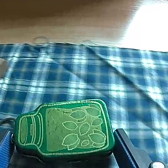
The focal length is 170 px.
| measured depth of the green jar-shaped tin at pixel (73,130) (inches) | 4 |
